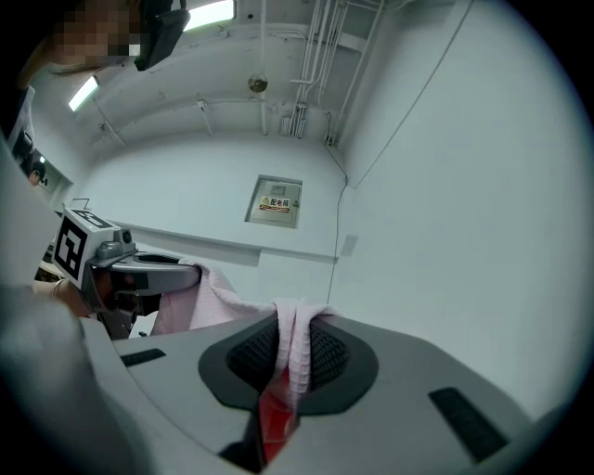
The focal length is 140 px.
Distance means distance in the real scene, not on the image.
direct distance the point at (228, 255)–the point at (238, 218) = 35 cm
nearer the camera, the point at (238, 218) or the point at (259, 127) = The point at (238, 218)
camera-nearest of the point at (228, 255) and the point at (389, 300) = The point at (389, 300)
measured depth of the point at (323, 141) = 168 cm
